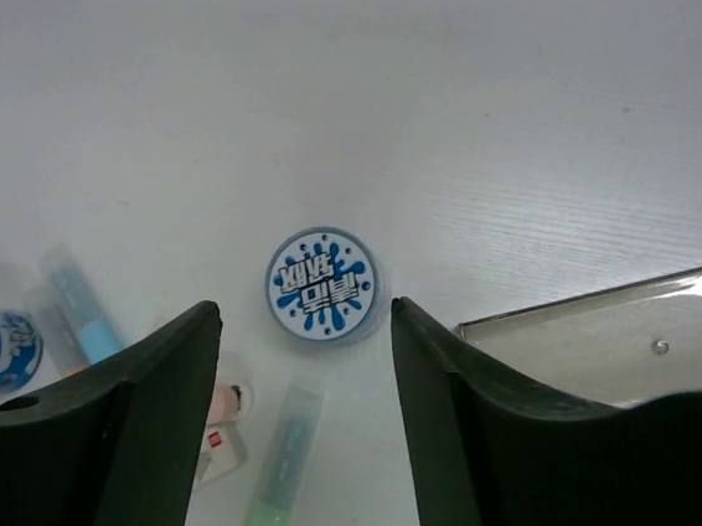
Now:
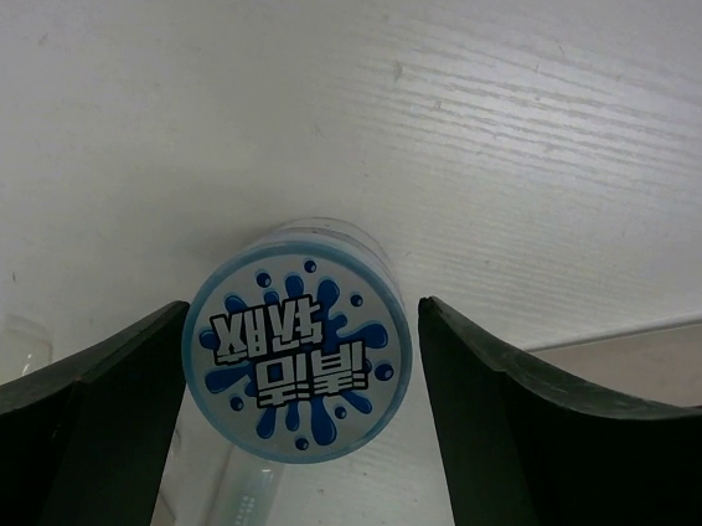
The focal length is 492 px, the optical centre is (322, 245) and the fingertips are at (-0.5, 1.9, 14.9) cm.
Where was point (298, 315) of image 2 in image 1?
[320, 262]
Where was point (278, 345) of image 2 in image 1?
[312, 279]
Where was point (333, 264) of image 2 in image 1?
[335, 235]
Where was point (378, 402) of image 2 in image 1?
[365, 302]
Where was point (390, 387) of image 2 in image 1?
[369, 293]
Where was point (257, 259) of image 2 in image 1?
[299, 238]
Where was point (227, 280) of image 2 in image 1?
[286, 250]
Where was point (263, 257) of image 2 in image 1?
[302, 236]
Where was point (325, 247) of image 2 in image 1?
[332, 228]
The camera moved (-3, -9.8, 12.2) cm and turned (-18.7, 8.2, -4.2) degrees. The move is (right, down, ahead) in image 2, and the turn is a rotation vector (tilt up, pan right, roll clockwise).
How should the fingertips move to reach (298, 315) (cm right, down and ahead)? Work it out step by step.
Match in image 1: (320, 262)
Lens distortion: small
Corrected for the turn = (320, 262) rotated by (18.7, -8.2, 4.2) degrees = (252, 93)
Parallax in y = 93 - 315 = -222 px
Pixels from centre = 93 - 245 = -152 px
Depth = (focal length × move down - pixels from centre × move ahead) / parallax = (492 × (-9.8) - (-152) × 12.2) / (-222) = (-4821.6 - (-1854.4)) / (-222) = -2967.2 / (-222) = 13.4 cm
Right of the camera = (x - centre x) × depth / focal length = (298 - 322) × 13.4 / 492 = -0.7 cm
Down from the camera = (y - centre y) × depth / focal length = (315 - 245) × 13.4 / 492 = 1.9 cm
From the fingertips = (right, down, depth) - fingertips = (-0.7, 1.9, 13.4) - (-0.5, 1.9, 14.9) = (-0.2, 0.0, -1.5) cm
Between the fingers? maybe
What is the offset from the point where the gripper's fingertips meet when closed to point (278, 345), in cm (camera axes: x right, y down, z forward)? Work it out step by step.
Match in image 1: (312, 279)
Lens distortion: small
Corrected for the turn = (312, 279) rotated by (18.7, -8.2, 4.2) degrees = (242, 111)
Parallax in y = 111 - 345 = -234 px
Pixels from centre = 111 - 245 = -134 px
Depth = (focal length × move down - pixels from centre × move ahead) / parallax = (492 × (-9.8) - (-134) × 12.2) / (-234) = (-4821.6 - (-1634.8)) / (-234) = -3186.8 / (-234) = 13.6 cm
Right of the camera = (x - centre x) × depth / focal length = (278 - 322) × 13.6 / 492 = -1.2 cm
Down from the camera = (y - centre y) × depth / focal length = (345 - 245) × 13.6 / 492 = 2.8 cm
From the fingertips = (right, down, depth) - fingertips = (-1.2, 2.8, 13.6) - (-0.5, 1.9, 14.9) = (-0.7, 0.9, -1.3) cm
Between the fingers? yes
